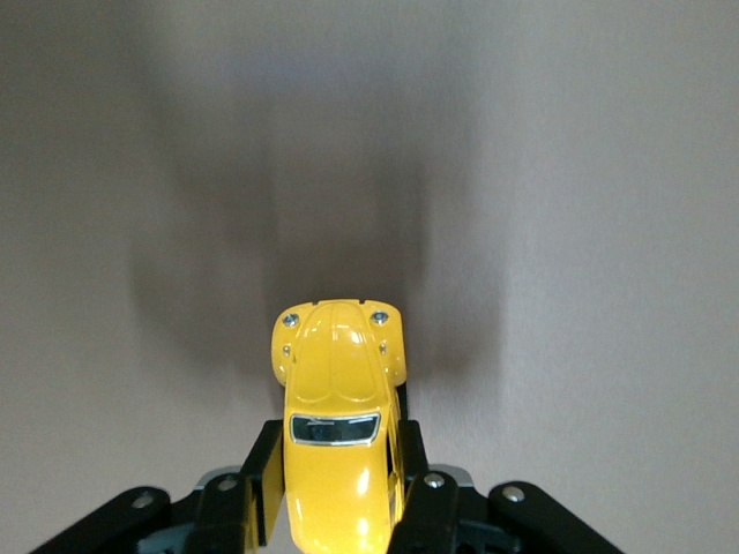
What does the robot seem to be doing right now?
Gripping a toy car
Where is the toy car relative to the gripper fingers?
Between the two fingers
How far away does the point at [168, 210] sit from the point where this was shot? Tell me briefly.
About 16.6 centimeters.
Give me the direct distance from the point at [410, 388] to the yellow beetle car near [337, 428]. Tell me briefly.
approx 4.6 centimeters
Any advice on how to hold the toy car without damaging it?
Grip it by both sides with moderate force so the glossy paint doesn't get scratched.
